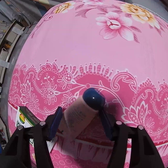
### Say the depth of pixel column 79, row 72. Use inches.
5.8 inches

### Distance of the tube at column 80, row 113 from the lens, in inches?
4.7 inches

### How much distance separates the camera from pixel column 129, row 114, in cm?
11.9 centimetres

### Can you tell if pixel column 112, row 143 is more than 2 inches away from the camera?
yep

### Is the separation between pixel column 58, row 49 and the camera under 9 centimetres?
nope

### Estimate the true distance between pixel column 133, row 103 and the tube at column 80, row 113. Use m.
0.095 metres

